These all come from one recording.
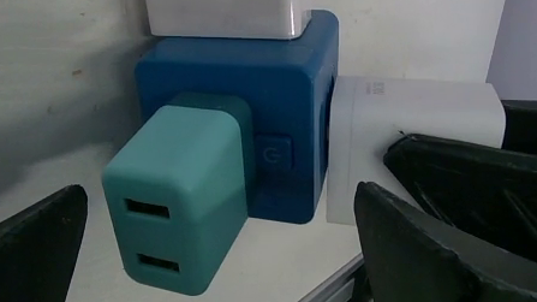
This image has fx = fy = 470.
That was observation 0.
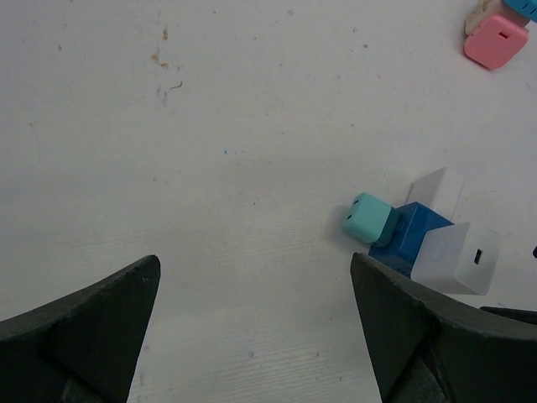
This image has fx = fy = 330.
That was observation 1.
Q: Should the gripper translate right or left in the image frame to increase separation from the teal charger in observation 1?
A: left
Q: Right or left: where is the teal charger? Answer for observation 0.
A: left
